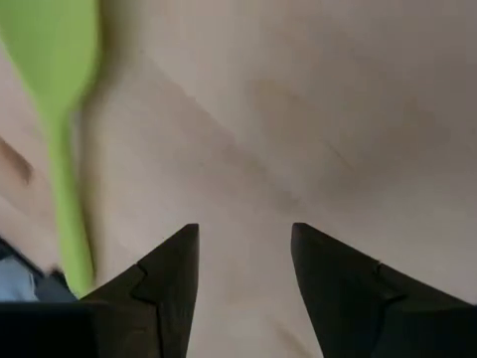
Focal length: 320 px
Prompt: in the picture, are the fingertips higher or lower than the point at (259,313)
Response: higher

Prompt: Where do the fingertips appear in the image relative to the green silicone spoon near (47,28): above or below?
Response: below

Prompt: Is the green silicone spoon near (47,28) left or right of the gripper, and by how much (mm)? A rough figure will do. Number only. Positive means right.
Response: -69

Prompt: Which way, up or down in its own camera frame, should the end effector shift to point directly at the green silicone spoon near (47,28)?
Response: up

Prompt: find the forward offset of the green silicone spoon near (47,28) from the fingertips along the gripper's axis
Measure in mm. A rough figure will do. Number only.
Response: 28

